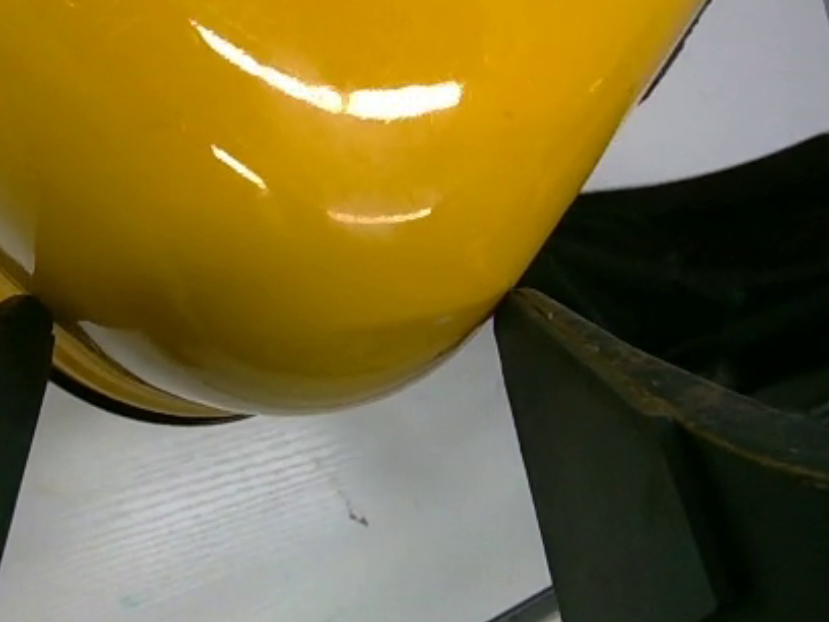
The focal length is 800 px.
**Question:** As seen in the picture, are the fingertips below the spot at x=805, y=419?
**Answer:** nope

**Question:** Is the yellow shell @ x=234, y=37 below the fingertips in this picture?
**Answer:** nope

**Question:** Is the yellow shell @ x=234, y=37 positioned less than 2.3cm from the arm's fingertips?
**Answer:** nope

